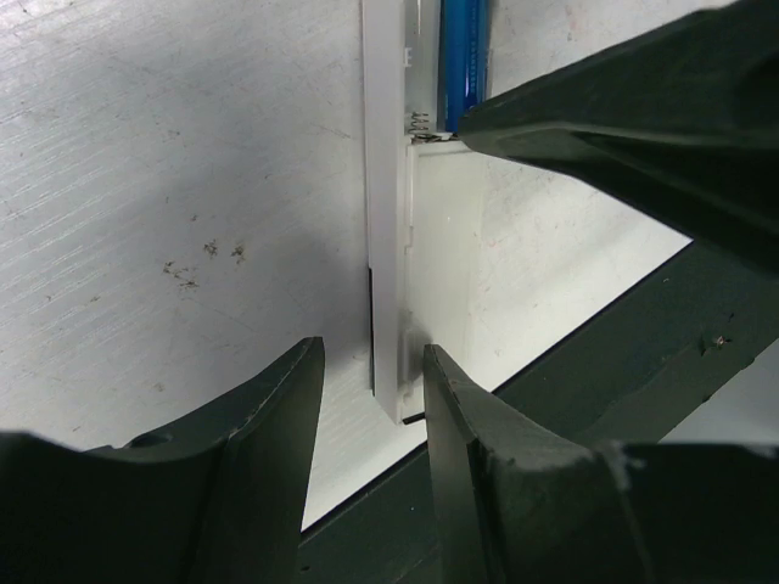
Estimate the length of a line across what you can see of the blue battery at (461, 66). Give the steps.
True span ≈ 1.1 cm
Endpoints: (444, 66), (486, 66)
Span in the image = 486 − 444 = 42 px
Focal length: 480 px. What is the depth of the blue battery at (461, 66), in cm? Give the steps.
Depth = focal length × true span ÷ span in the image = 480 × 1.1 ÷ 42 = 12.6 cm
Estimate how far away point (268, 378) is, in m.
0.108
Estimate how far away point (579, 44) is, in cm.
16.1
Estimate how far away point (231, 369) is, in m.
0.148
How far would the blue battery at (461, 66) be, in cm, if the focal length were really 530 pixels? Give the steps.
Depth = focal length × true span ÷ span in the image = 530 × 1.1 ÷ 42 = 13.9 cm
